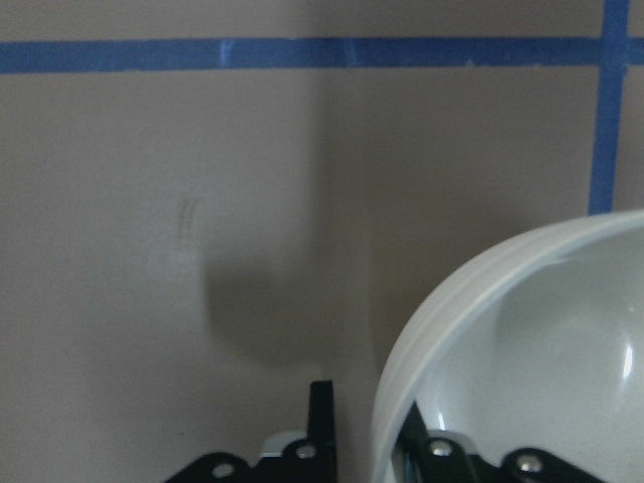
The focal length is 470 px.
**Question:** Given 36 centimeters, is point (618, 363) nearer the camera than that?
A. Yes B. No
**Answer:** A.

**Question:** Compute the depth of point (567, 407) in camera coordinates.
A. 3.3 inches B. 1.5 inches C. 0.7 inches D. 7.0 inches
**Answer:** D.

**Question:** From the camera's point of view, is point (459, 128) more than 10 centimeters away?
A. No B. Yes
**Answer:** B.

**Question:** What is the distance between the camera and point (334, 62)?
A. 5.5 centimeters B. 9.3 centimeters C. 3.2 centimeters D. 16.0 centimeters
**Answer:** D.

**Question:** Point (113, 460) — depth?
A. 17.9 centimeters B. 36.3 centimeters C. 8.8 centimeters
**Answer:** A.

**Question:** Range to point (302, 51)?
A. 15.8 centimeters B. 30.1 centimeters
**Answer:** A.

